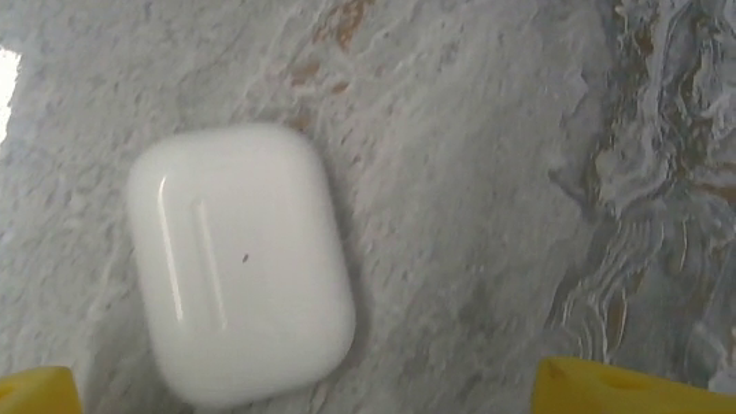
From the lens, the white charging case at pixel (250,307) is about 11 cm away.
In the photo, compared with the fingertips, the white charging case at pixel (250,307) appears higher.
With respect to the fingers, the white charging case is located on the left.
